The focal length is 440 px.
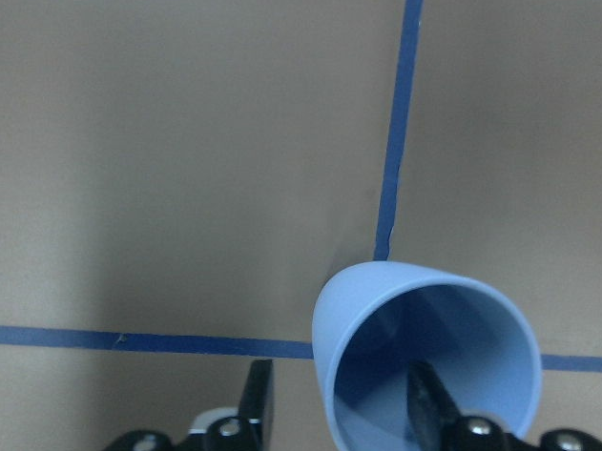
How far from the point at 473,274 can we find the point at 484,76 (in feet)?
0.380

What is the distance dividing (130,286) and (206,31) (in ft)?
0.467

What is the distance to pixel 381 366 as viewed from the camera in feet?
0.807

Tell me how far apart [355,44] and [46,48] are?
0.161m

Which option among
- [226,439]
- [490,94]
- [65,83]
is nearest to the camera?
[226,439]

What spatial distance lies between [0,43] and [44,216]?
8.9 centimetres

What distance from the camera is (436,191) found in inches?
10.15

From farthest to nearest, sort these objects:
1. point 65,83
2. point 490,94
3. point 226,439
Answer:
point 490,94 > point 65,83 > point 226,439

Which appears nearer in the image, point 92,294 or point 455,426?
point 455,426

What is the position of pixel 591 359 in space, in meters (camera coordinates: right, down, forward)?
(0.186, 0.086, 0.279)

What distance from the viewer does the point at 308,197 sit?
249 mm

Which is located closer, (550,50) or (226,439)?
(226,439)

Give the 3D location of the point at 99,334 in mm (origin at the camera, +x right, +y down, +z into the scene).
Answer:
(-109, 59, 241)

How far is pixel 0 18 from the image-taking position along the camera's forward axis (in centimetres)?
22.2

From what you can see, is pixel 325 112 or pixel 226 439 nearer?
pixel 226 439

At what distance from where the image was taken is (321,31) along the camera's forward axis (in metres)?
0.242

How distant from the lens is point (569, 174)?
0.267m

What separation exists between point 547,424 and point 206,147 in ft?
0.889

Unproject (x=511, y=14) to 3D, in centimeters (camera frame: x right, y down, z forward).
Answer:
(12.2, -12.2, 25.5)

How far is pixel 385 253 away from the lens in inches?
10.12

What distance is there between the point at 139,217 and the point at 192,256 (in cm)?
3.5

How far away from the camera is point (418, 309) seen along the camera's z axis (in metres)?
0.244

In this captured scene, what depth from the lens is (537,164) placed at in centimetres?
26.4
